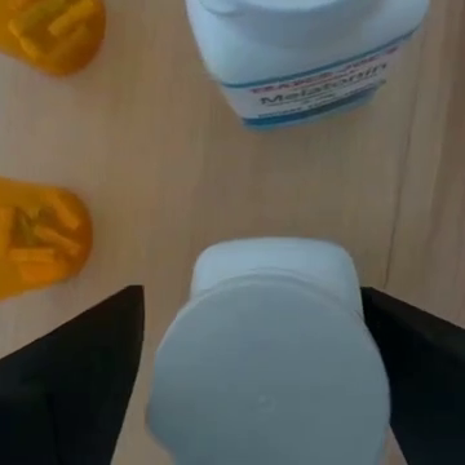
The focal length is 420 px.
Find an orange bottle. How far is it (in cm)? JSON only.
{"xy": [45, 31], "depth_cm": 13.5}
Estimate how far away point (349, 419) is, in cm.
6.9
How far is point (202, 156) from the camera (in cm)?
15.3
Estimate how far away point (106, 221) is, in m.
0.160
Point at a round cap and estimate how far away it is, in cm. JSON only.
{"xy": [270, 389], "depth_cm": 7.0}
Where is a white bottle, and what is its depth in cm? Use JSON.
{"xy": [299, 53], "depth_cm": 7.8}
